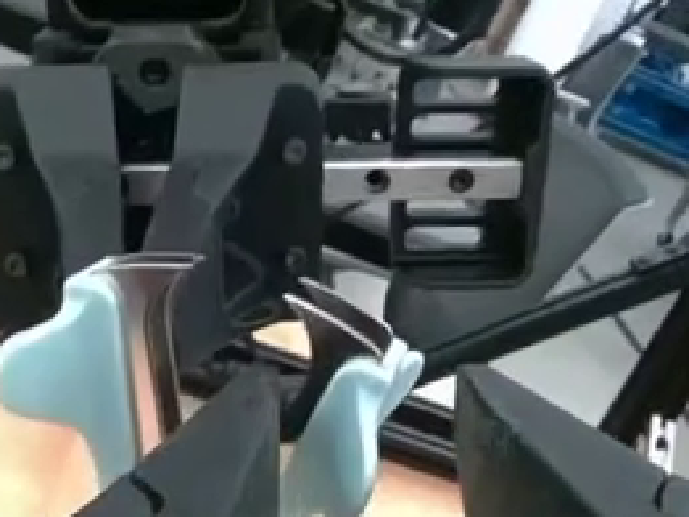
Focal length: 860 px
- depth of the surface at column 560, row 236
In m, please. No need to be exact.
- About 1.19 m
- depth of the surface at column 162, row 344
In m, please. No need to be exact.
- About 0.13 m
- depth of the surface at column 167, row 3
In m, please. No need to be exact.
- About 0.20 m
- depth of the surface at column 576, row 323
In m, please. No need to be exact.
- About 0.60 m
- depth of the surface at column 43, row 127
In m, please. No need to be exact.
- About 0.17 m
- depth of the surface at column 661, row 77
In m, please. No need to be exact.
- About 5.27 m
